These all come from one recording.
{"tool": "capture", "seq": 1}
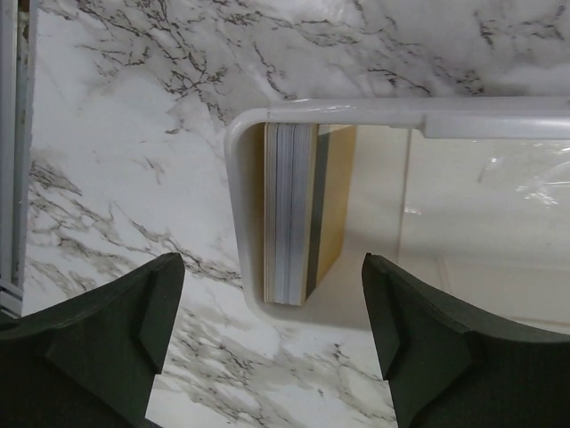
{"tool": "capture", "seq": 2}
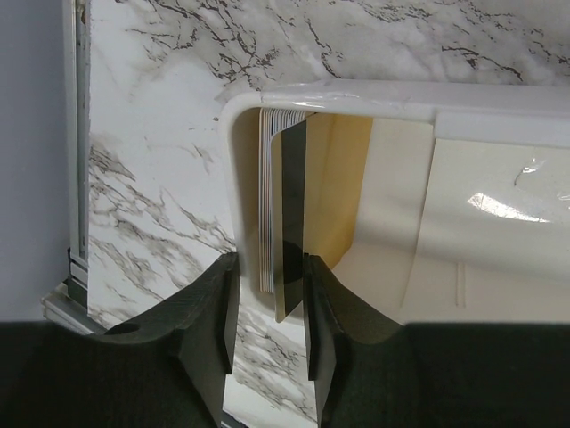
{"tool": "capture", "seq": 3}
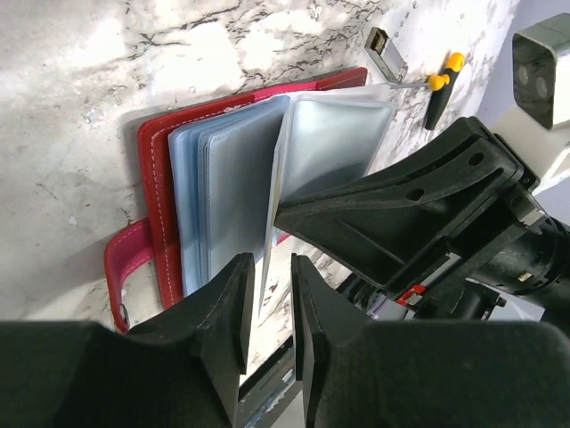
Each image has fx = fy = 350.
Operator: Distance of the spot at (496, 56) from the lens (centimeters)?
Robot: 52.6
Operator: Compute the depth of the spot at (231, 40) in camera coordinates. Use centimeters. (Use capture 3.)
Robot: 13.9
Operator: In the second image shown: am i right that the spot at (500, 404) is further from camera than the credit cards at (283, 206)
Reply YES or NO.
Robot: NO
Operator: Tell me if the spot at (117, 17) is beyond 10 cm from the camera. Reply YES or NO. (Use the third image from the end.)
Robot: YES
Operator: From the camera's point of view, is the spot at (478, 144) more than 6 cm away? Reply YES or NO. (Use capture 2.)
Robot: YES
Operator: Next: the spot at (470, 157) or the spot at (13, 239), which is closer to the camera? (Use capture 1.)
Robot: spot at (470, 157)
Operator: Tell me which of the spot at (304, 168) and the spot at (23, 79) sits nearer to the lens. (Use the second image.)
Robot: spot at (304, 168)
